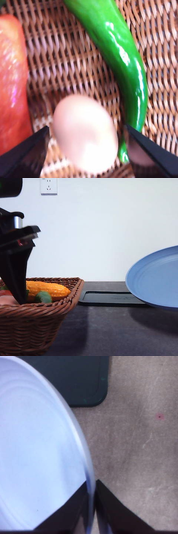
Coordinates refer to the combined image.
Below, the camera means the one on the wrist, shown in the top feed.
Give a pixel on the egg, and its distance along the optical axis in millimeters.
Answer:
[85,137], 113 millimeters

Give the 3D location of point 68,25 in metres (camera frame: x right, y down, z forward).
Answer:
(-0.017, -0.053, 0.142)

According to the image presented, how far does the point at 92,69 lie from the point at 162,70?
0.061 meters

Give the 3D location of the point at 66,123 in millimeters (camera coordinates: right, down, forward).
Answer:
(-15, 23, 116)

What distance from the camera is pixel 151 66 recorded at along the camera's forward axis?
0.151 m

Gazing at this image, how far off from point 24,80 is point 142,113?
96mm

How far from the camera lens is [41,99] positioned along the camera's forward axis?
140 millimetres

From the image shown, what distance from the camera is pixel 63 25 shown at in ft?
0.465

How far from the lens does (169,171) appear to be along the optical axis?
0.228 feet

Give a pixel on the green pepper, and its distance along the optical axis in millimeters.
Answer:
(123, 66), 129 millimeters

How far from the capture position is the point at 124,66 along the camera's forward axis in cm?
12.9

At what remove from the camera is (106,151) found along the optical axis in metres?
0.116

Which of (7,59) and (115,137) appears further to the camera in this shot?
(115,137)

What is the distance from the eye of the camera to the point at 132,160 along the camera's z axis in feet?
0.355

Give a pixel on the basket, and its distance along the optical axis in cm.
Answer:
(69, 70), 14.5 cm

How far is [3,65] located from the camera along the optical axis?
0.099 meters

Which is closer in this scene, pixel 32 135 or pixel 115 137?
pixel 32 135

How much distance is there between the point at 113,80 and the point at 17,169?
0.346 feet
